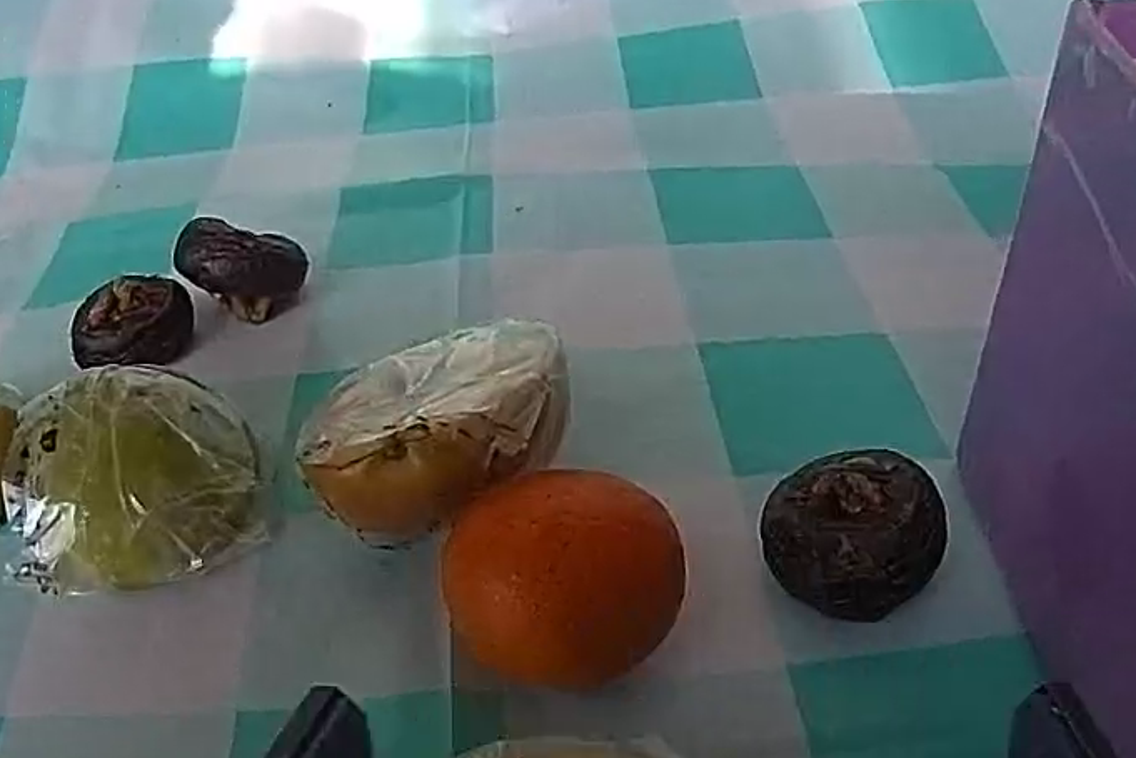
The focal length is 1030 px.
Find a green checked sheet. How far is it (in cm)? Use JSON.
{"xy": [661, 44], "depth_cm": 44.3}
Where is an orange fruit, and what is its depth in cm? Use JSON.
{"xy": [568, 565], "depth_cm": 18.0}
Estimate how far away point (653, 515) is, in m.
0.190
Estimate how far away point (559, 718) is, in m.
0.193
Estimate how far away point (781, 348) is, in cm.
29.2
